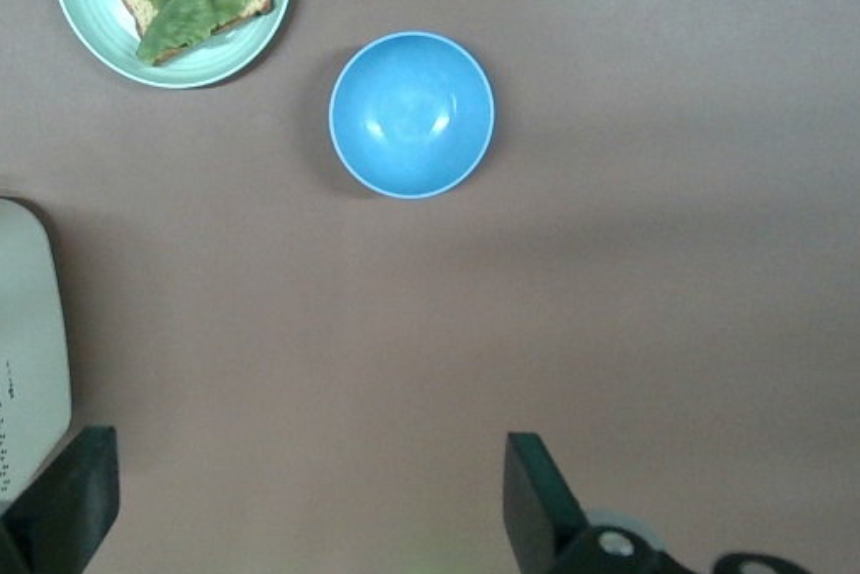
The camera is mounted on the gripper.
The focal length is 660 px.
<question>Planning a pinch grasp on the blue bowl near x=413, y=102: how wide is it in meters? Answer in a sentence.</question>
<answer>I'd estimate 0.135 meters.</answer>
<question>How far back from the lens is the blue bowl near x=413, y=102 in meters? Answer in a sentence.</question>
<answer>It's about 0.578 meters away.</answer>
